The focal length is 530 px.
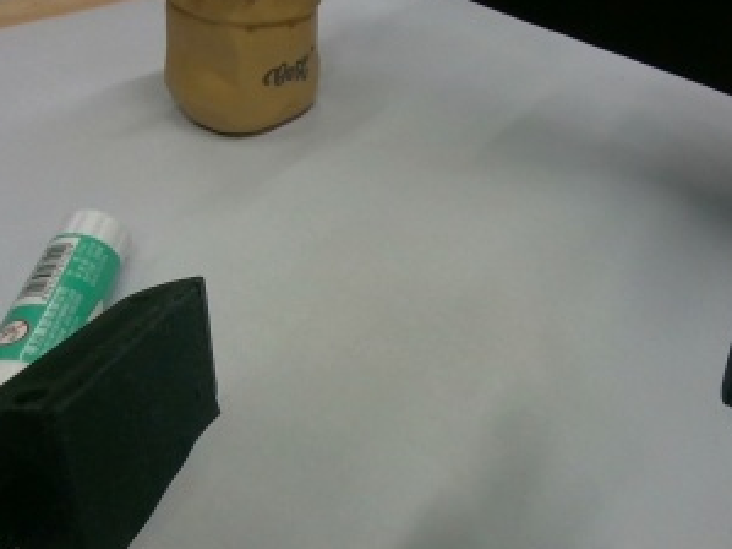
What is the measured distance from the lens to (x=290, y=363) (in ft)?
0.643

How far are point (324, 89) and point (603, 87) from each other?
21.1 cm

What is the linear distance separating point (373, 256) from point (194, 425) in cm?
16.1

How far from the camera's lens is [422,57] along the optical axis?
0.393 m

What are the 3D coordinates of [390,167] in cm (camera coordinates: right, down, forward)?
(1.4, -5.8, 29.0)

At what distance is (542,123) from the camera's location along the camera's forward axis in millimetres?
338

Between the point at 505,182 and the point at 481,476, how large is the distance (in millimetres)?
172

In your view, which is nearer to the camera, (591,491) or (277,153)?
(591,491)

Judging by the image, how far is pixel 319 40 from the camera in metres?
0.397

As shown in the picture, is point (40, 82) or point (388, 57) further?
point (388, 57)

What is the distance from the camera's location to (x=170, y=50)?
0.284 meters

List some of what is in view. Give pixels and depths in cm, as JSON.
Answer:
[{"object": "green-labelled tube", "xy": [42, 307], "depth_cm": 17.7}]

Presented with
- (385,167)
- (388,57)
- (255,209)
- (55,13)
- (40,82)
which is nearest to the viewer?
(255,209)

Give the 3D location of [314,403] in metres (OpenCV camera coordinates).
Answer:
(-0.017, 0.044, 0.185)

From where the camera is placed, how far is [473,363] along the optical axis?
7.92 inches

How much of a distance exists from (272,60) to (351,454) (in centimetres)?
20.0

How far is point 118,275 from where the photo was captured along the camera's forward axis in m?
0.221

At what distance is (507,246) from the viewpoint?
0.826 feet
